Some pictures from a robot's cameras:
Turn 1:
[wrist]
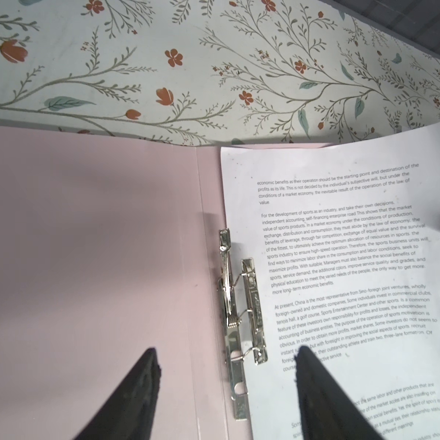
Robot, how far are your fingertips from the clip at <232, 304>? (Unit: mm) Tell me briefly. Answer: approx 99 mm
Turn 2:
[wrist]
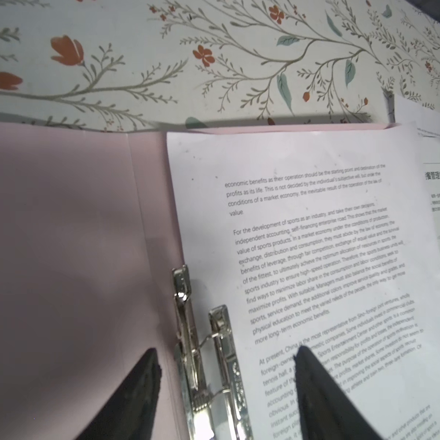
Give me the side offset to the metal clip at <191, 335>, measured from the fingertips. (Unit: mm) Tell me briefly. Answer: Best guess: 18 mm left.
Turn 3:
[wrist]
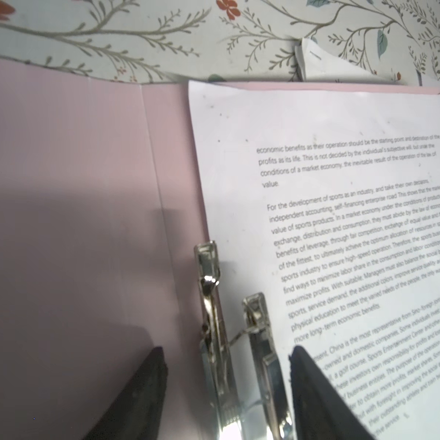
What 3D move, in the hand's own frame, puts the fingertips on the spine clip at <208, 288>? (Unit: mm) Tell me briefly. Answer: About 6 mm left, 21 mm up and 14 mm forward.
